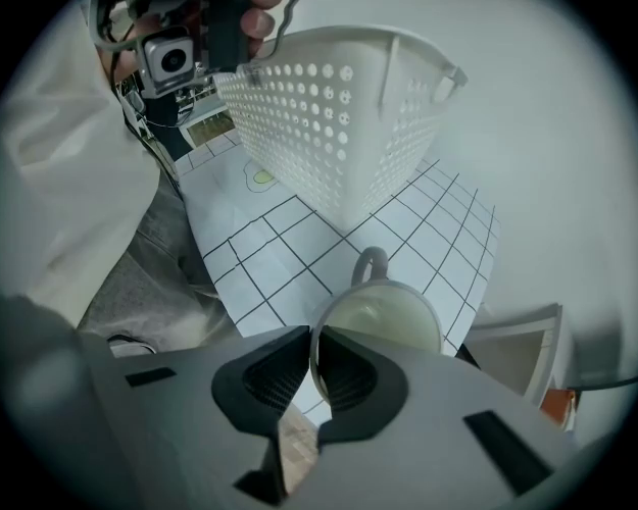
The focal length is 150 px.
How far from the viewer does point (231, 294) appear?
19.0 cm

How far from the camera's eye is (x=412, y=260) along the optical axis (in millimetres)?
208

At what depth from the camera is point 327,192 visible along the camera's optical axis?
0.179 m

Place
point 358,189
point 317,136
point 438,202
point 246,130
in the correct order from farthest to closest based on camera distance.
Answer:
point 438,202 > point 246,130 > point 358,189 > point 317,136

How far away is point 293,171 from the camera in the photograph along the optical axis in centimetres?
20.3

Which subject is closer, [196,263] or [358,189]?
[358,189]

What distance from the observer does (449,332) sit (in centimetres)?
16.6

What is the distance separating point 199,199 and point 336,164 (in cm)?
29.4

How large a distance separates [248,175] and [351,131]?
10.41 inches

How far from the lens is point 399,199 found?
0.834ft

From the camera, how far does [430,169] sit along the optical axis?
29.9cm

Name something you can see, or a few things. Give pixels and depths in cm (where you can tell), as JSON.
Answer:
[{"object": "basket", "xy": [337, 124], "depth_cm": 9.7}, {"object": "cup", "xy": [384, 313]}, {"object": "table", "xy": [286, 248], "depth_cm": 21.7}]

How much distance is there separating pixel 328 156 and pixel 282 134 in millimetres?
76

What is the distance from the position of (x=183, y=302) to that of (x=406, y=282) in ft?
1.131

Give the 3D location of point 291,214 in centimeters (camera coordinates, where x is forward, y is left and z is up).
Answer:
(24.0, 4.4, 6.5)

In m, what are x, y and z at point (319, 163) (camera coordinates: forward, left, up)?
(0.150, 0.000, 0.098)

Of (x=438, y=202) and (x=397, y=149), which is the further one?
(x=438, y=202)

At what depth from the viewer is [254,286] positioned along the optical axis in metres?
0.195
